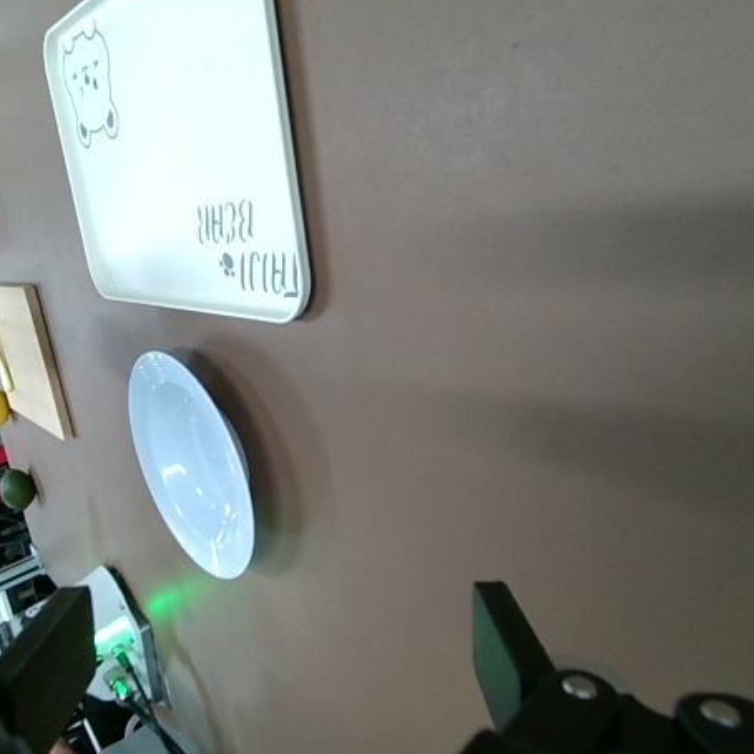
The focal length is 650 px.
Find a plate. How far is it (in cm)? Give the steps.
Location: (188, 450)
Opposite edges: (146, 353), (240, 573)
Size in pixels = sqrt((240 - 146)^2 + (573 - 353)^2) = 239 px
Real size ≈ 21.3 cm
Distance from the camera = focal length * real size / size in pixels = 650 * 21.3 / 239 = 57.9 cm
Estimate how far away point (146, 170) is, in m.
0.560
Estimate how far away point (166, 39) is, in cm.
47.8
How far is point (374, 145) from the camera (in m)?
0.353
